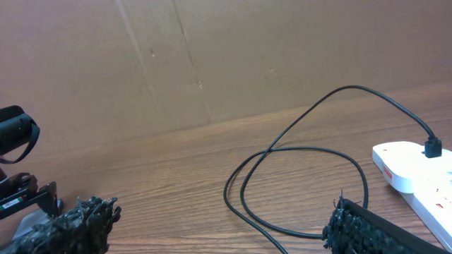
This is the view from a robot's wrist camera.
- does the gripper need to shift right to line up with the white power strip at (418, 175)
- Yep
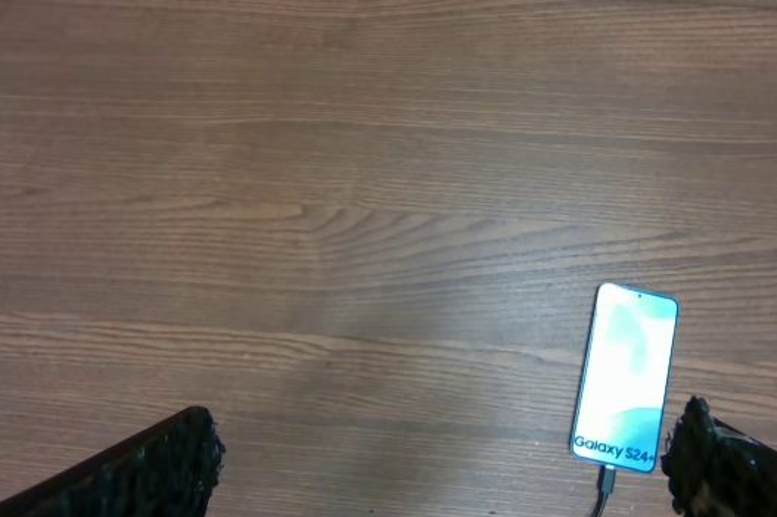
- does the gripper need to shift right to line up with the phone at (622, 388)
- Yep
